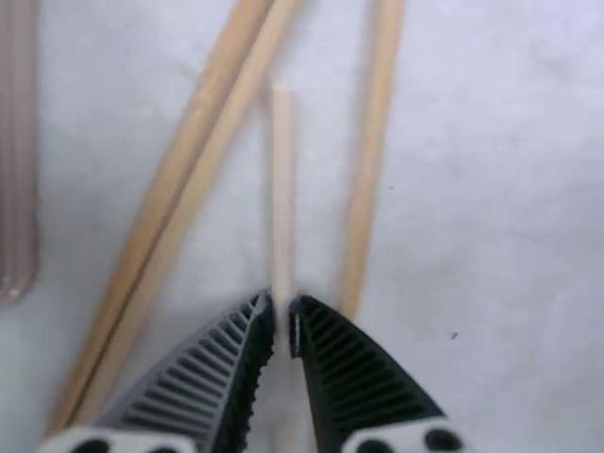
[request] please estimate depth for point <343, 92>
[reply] 10.3 centimeters
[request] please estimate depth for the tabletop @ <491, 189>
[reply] 10.8 centimeters
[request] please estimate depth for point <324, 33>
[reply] 9.9 centimeters
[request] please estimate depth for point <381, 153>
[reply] 10.7 centimeters
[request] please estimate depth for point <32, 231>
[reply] 11.7 centimeters
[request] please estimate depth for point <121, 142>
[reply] 11.0 centimeters
